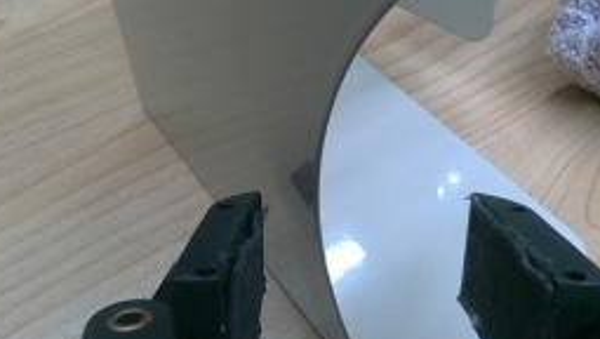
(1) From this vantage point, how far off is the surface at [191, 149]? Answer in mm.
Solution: Approximately 157 millimeters
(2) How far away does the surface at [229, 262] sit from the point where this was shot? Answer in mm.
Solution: Approximately 74 millimeters
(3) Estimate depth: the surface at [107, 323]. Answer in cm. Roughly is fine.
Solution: Approximately 7 centimeters
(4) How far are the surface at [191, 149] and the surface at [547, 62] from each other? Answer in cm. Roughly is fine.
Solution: Approximately 16 centimeters
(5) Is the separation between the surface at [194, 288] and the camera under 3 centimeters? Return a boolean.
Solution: False
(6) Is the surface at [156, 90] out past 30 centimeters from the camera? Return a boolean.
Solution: False
